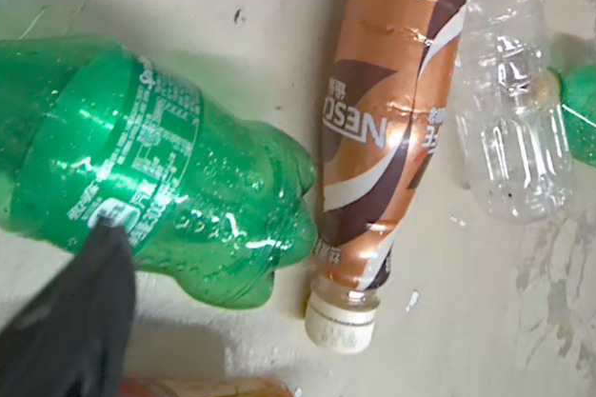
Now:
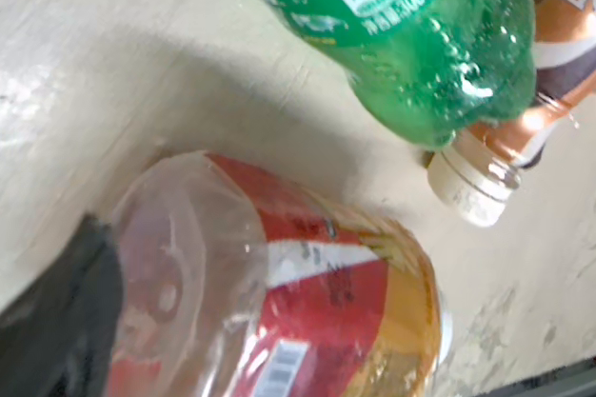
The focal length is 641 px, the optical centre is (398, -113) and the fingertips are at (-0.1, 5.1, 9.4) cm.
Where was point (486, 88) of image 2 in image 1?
[269, 242]
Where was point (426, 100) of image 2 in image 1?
[231, 272]
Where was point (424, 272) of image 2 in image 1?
out of view
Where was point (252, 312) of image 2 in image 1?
out of view
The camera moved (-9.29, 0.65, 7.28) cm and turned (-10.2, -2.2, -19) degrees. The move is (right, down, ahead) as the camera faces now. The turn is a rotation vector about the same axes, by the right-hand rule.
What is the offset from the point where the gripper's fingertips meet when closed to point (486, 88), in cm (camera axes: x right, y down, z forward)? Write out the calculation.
Same point in image 1: (269, 242)
Lens distortion: small
Corrected for the turn = (269, 242) rotated by (10.2, 2.2, 19) degrees = (220, 53)
Disparity in x = 220 − 486 = -266 px
Pixels from centre = 220 − 398 = -178 px
Depth = (focal length × move right − pixels from centre × move ahead) ÷ disparity = (641 × (-9.29) − (-178) × 7.28) ÷ (-266) = (-5954.89 − (-1295.84)) ÷ (-266) = -4659.05 ÷ (-266) = 17.5 cm
Right of the camera ≈ 2.4 cm
Down from the camera ≈ 5.1 cm
From the fingertips = (right, down, depth) − fingertips = (2.4, 5.1, 17.5) − (-0.1, 5.1, 9.4) = (2.5, 0.0, 8.1) cm
Between the fingers? no
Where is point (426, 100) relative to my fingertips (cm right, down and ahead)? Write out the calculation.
Same point in image 1: (231, 272)
Lens distortion: small
Corrected for the turn = (231, 272) rotated by (10.2, 2.2, 19) degrees = (180, 66)
Disparity in x = 180 − 426 = -246 px
Pixels from centre = 180 − 398 = -218 px
Depth = (focal length × move right − pixels from centre × move ahead) ÷ disparity = (641 × (-9.29) − (-218) × 7.28) ÷ (-246) = (-5954.89 − (-1587.04)) ÷ (-246) = -4367.85 ÷ (-246) = 17.8 cm
Right of the camera ≈ 0.8 cm
Down from the camera ≈ 5.5 cm
From the fingertips = (right, down, depth) − fingertips = (0.8, 5.5, 17.8) − (-0.1, 5.1, 9.4) = (0.9, 0.4, 8.4) cm
Between the fingers? no
